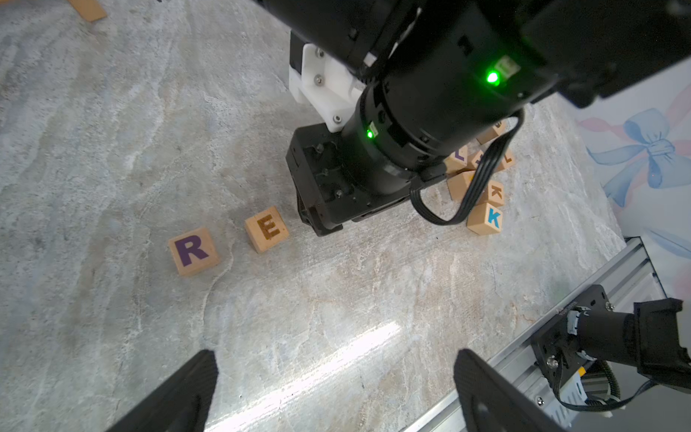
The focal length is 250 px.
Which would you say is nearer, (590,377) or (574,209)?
(590,377)

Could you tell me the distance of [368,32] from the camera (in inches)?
3.42

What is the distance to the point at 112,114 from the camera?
0.709ft

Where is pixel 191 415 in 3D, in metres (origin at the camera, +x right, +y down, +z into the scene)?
(-0.049, 0.059, 0.077)

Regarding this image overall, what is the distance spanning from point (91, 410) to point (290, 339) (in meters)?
0.149

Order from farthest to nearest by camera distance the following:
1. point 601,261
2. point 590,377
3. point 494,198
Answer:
point 601,261
point 590,377
point 494,198

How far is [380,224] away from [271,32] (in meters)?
0.251

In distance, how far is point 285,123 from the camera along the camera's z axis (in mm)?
280

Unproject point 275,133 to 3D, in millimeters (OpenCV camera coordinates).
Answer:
(-77, -84, 273)

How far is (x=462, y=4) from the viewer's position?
82 mm

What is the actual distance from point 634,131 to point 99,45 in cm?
84.1

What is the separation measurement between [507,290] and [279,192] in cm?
34.1

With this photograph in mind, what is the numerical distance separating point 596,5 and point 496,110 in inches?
1.46

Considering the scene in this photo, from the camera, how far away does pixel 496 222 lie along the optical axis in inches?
13.42

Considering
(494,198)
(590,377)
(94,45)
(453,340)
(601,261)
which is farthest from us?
(601,261)

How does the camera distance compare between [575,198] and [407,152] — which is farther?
[575,198]

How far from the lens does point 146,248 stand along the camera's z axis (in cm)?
20.8

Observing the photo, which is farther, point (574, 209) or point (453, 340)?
point (574, 209)

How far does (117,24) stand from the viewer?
0.232 m

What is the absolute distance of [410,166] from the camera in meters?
0.136

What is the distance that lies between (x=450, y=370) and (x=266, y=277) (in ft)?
0.792

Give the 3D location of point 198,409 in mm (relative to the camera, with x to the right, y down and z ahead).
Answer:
(-48, 59, 80)

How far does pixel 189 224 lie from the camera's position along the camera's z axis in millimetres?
224
